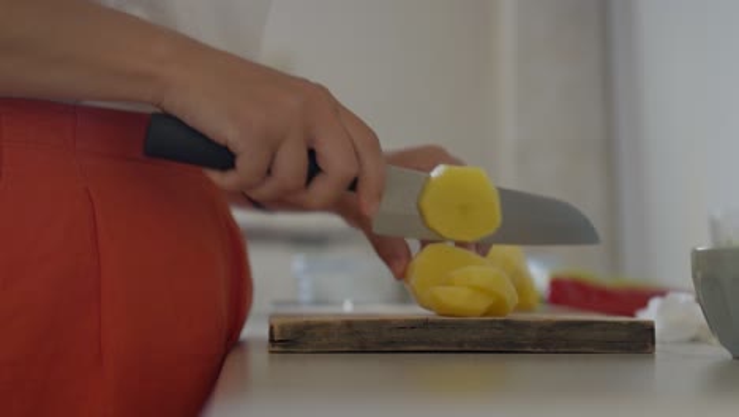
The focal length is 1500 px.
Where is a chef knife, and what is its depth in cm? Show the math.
Pixel: (397, 193)
Endpoints: (147, 139), (596, 237)
Apparent size = √((596 - 147)² + (237 - 139)²) = 460 px
Real size ≈ 31.0 cm
Distance from the camera = focal length × real size / apparent size = 1500 × 31.0 / 460 = 101.1 cm
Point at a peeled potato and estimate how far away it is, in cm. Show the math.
Pixel: (460, 202)
Endpoints: (425, 185), (499, 223)
Apparent size = √((499 - 425)² + (223 - 185)²) = 83 px
Real size ≈ 5.7 cm
Distance from the camera = focal length × real size / apparent size = 1500 × 5.7 / 83 = 103.0 cm
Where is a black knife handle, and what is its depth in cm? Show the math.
Pixel: (199, 147)
Endpoints: (147, 135), (356, 182)
Apparent size = √((356 - 147)² + (182 - 135)²) = 214 px
Real size ≈ 12.7 cm
Distance from the camera = focal length × real size / apparent size = 1500 × 12.7 / 214 = 89.0 cm
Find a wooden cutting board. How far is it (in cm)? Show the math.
Pixel: (460, 335)
Endpoints: (270, 332), (652, 335)
Apparent size = √((652 - 270)² + (335 - 332)²) = 382 px
Real size ≈ 24.0 cm
Distance from the camera = focal length × real size / apparent size = 1500 × 24.0 / 382 = 94.2 cm
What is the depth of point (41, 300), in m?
0.857
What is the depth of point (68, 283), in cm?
86.9
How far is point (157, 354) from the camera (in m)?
0.902
